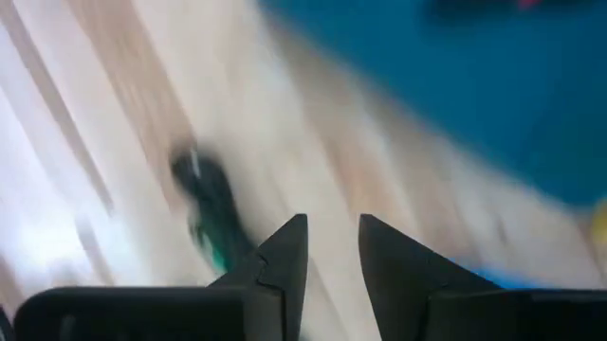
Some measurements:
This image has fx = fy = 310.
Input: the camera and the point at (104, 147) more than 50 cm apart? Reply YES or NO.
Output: NO
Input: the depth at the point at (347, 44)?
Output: about 23.4 cm
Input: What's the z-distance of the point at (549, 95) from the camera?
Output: about 22.5 cm
